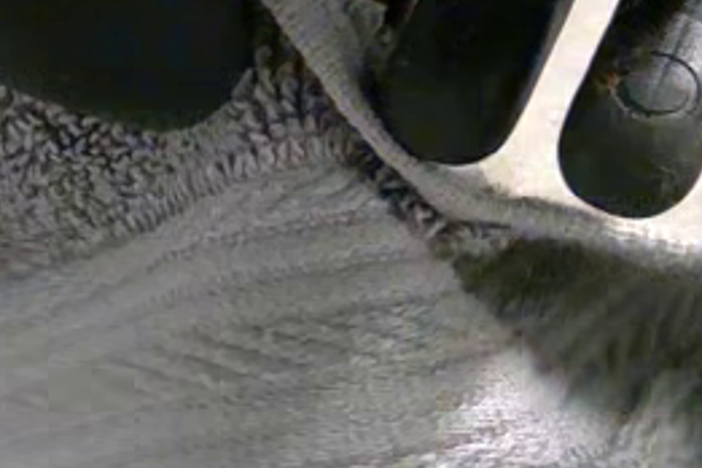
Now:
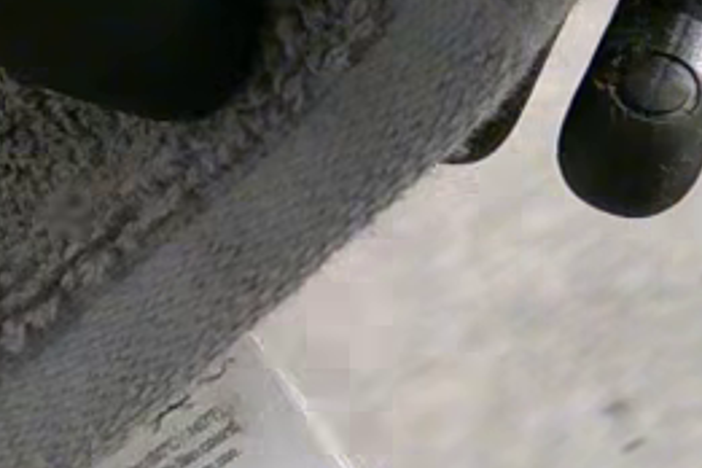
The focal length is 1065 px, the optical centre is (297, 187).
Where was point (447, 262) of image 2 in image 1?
out of view
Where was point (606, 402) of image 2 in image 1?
out of view
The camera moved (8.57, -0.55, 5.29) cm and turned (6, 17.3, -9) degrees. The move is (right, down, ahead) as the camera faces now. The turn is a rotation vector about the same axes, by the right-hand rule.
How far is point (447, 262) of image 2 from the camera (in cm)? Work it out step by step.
Match in image 1: out of view, so can't triangulate
Estimated depth ≈ 63.2 cm
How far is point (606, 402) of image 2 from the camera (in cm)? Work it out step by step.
Match in image 1: out of view, so can't triangulate
Estimated depth ≈ 63.4 cm
